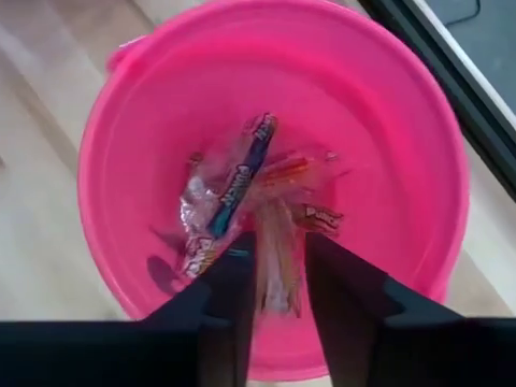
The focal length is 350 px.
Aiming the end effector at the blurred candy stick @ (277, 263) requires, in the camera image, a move down.
